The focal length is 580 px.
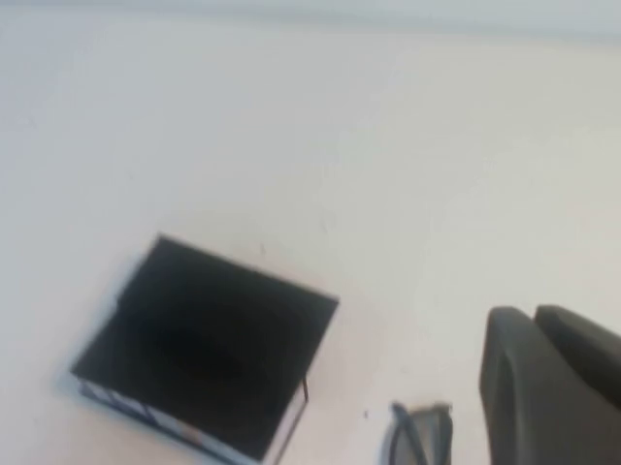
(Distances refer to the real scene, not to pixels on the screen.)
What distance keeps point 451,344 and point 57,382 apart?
31.6 cm

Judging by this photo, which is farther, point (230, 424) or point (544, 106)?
point (544, 106)

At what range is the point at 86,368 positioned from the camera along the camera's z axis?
1.437 feet

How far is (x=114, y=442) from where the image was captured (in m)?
0.438

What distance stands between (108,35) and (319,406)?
573 millimetres

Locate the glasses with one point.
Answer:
[419, 437]

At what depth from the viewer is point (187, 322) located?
17.81 inches

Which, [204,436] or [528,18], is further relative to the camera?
[528,18]

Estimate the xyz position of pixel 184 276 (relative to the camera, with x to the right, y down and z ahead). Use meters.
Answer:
(-0.096, 0.031, 0.478)

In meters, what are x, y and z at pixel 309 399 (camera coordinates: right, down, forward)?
(0.005, 0.124, 0.449)

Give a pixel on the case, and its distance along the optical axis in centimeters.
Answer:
(209, 343), 44.0 centimeters

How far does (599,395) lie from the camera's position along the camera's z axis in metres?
0.085

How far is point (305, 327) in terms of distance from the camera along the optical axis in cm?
44.0

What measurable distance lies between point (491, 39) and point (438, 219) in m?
0.281

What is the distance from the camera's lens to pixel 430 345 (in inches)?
18.53

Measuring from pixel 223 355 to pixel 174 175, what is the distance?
240 millimetres

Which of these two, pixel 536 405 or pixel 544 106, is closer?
pixel 536 405

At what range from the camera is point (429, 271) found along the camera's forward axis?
0.513 metres

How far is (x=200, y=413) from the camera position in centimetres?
41.1
